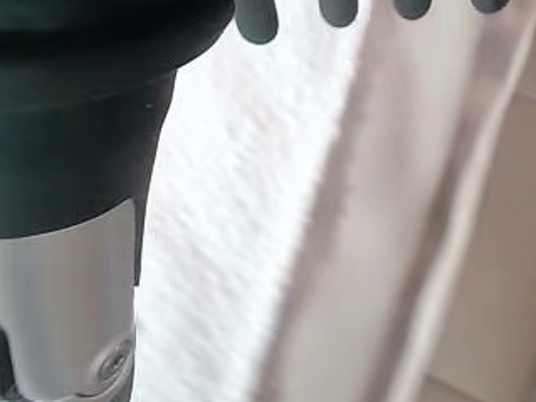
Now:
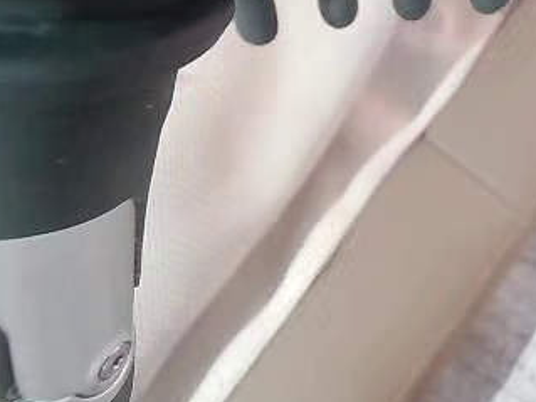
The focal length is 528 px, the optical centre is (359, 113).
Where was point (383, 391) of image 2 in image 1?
out of view
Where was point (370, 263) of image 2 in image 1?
[506, 202]
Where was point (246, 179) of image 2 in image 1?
[414, 172]
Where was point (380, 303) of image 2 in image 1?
[524, 228]
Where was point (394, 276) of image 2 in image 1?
[527, 206]
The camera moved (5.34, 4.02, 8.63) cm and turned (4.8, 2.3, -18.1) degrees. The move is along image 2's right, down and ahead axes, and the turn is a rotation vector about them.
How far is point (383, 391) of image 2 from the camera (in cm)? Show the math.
Same point in image 1: out of view, so can't triangulate
Depth by eye ≈ 26.0 cm
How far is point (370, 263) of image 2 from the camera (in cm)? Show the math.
Same point in image 1: (506, 202)
Lens distortion: small
Without the rotation = (506, 202) rotated by (-4.8, -2.3, 18.1) degrees = (444, 285)
Disparity in x = 444 - 370 = 74 px
Pixels from centre = 444 - 359 = 85 px
Depth = (focal length × move right - pixels from centre × move ahead) / disparity = (528 × 5.34 - 85 × 8.63) / 74 = (2819.52 - 733.55) / 74 = 2085.97 / 74 = 28.2 cm
